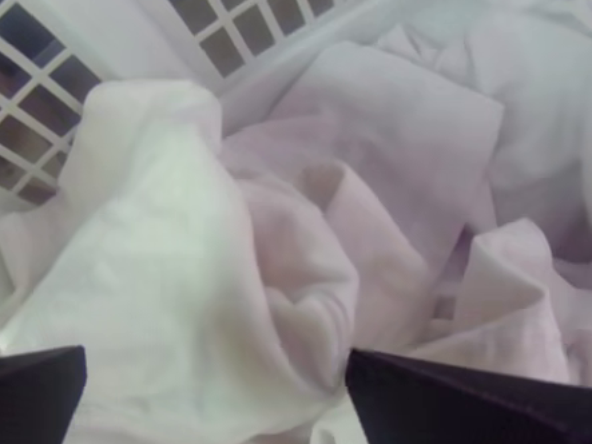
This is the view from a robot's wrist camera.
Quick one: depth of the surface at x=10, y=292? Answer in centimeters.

21.3 cm

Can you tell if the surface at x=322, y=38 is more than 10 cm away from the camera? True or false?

true

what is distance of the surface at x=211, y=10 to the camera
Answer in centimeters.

20.2 cm

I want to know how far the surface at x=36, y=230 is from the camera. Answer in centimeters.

20.5 cm

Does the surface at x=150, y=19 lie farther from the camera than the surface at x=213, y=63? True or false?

false

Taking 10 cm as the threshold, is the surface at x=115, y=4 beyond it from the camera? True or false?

true

